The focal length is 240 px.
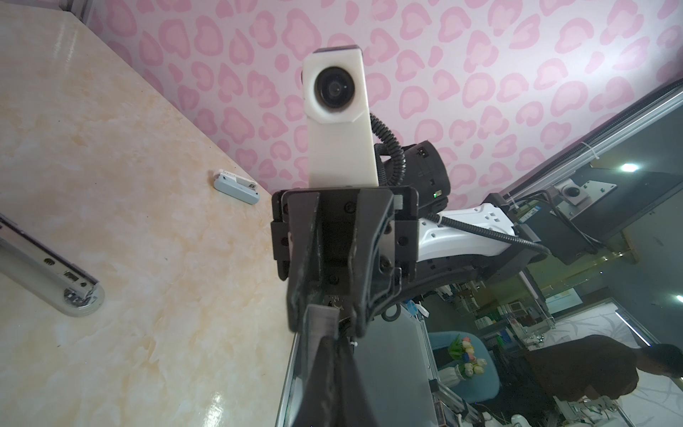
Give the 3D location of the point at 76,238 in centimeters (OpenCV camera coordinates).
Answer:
(-32.2, 3.0, 30.0)

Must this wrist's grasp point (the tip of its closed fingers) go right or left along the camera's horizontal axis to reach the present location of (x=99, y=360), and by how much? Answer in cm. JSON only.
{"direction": "left", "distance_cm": 25.2}

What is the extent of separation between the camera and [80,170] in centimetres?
34.5

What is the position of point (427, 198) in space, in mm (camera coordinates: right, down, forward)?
(91, -13, 228)

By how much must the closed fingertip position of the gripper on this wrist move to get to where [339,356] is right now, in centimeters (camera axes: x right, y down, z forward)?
(0.3, -0.6, -1.4)

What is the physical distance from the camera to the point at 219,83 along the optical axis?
1.945ft

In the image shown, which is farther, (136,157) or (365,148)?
(136,157)

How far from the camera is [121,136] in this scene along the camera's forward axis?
421mm

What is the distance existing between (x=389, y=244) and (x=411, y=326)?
0.81 meters

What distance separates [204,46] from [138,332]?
0.57 metres

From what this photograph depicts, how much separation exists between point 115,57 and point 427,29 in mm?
672

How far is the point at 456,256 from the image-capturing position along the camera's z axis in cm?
34.2

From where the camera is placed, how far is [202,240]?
42.9cm

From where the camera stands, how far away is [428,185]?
0.743 ft

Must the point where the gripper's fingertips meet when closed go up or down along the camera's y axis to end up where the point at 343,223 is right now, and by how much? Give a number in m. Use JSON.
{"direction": "up", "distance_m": 0.044}

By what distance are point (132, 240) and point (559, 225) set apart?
806 mm

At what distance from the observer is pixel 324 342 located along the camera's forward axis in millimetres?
87

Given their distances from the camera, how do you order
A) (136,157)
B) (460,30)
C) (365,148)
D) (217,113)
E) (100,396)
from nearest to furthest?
(365,148)
(100,396)
(136,157)
(460,30)
(217,113)

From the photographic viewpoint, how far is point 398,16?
50.5 cm

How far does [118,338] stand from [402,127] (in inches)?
25.28

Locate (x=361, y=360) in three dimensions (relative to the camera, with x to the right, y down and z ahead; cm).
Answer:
(6.7, 32.2, 55.9)

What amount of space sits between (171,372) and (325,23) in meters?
0.64

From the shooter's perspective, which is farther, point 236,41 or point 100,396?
point 236,41

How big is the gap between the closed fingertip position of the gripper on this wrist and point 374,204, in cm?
7.2

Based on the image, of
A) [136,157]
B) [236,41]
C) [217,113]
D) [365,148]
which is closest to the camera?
[365,148]

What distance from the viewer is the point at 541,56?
50.9cm
